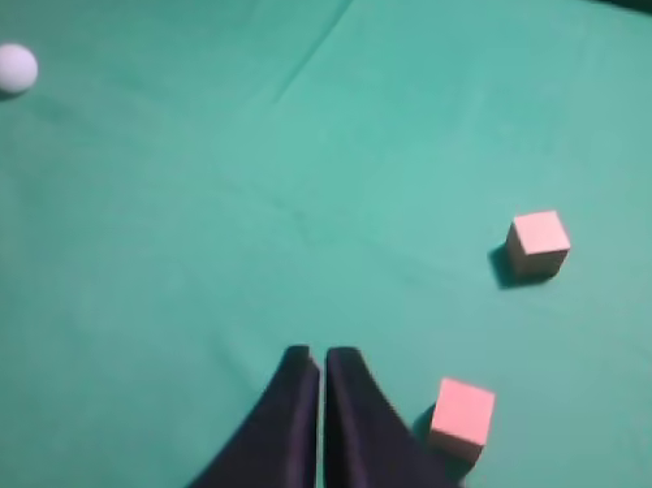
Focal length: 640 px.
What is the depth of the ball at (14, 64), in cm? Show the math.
Physical size ≈ 4.2 cm
Edges: (14, 44), (14, 93)
Size in the image = 93 - 44 = 49 px
Distance from the camera = focal length * physical size / size in the image = 640 * 4.2 / 49 = 54.9 cm
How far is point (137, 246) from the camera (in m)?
0.480
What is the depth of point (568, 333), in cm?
42.0
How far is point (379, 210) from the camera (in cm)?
49.2
